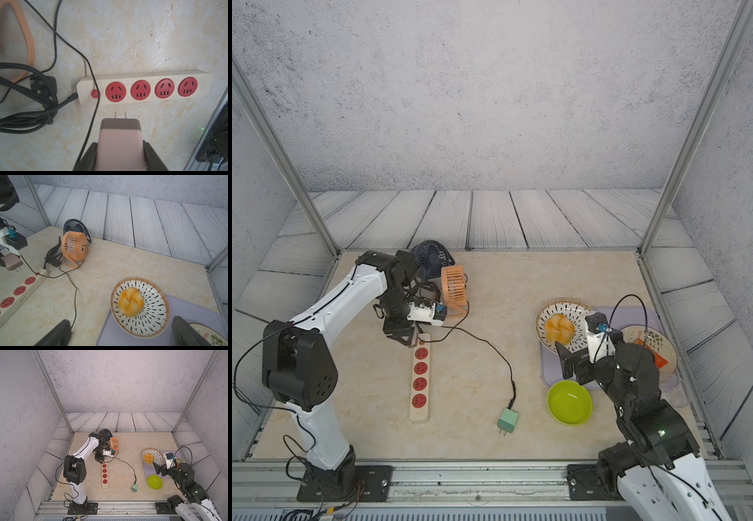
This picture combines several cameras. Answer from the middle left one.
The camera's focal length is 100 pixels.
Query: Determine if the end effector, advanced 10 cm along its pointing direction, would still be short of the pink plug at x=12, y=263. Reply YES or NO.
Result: YES
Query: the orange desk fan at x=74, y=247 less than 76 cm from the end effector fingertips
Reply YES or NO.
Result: YES
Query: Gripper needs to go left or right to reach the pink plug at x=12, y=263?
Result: left
